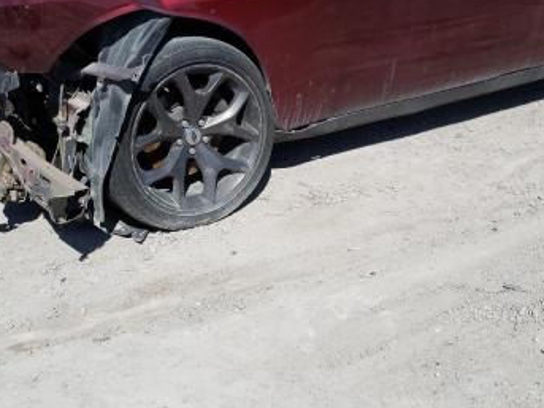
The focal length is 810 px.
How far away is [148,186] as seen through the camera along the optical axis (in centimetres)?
343

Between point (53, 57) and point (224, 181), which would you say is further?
point (224, 181)

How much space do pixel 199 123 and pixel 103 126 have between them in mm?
510

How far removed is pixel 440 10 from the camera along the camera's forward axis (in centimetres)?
380

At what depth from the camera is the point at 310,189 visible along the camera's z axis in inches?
157

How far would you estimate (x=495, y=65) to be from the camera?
4208mm

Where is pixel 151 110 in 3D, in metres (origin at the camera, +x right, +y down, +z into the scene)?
(-0.49, -0.38, 3.32)

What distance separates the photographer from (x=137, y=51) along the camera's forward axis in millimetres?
3095

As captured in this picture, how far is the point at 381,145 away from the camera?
4.44 m

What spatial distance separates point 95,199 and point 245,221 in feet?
2.63

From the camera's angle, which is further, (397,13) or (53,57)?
(397,13)

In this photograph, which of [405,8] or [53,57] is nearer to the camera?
[53,57]

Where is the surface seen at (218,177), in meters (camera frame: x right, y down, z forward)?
(-0.24, -0.12, 3.64)

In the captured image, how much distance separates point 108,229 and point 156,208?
0.23m

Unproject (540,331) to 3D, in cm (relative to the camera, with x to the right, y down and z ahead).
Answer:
(98, 46, 296)

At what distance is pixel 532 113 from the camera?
4.87 metres

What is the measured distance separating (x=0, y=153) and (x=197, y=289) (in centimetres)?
101

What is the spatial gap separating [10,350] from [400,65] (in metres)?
2.13

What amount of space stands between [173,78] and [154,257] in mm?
760

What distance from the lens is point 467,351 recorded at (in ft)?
9.42

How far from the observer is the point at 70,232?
366 cm
